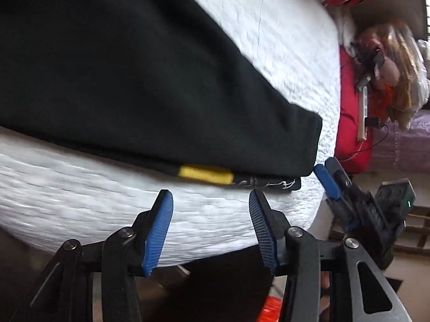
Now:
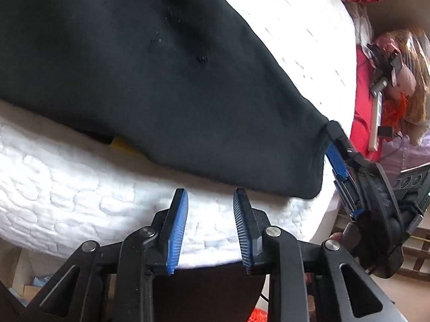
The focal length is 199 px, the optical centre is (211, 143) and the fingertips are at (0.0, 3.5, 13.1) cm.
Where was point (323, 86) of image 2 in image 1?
[308, 95]
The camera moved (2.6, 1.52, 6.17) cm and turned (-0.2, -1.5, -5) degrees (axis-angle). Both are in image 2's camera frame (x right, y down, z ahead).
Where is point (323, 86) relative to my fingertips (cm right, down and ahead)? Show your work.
Same point in image 1: (308, 95)
Lens distortion: too large to triangulate
Depth by eye ≈ 23.5 cm
Right of the camera ≈ 15.5 cm
Down from the camera ≈ -7.8 cm
Offset = (right, down, depth) − fingertips = (15.5, -7.8, 23.5) − (0.0, 3.5, 13.1) = (15.5, -11.3, 10.4) cm
Between the fingers? no
